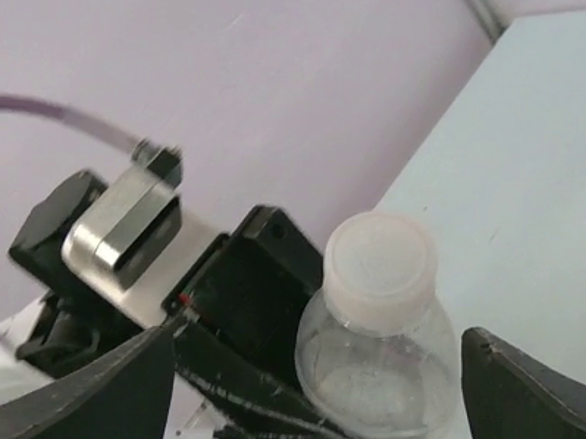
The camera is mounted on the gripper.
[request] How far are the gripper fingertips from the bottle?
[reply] about 8.6 centimeters
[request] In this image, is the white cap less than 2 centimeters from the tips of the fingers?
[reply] no
